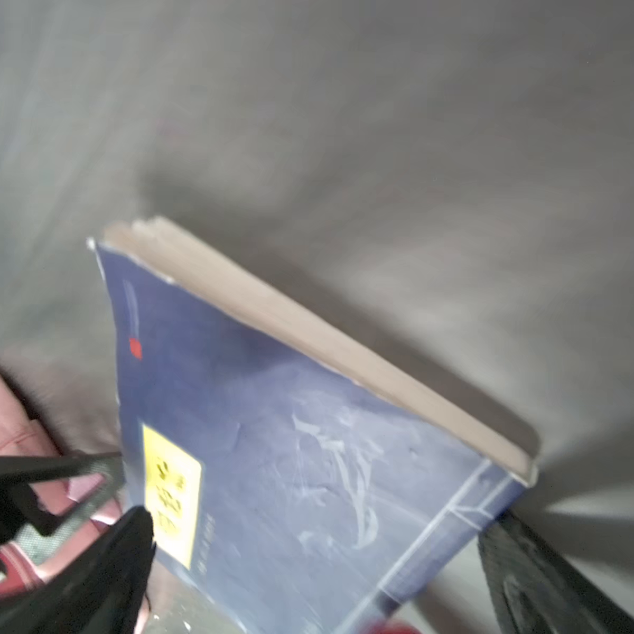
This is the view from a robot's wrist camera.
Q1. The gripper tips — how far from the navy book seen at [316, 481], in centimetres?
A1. 1.5 cm

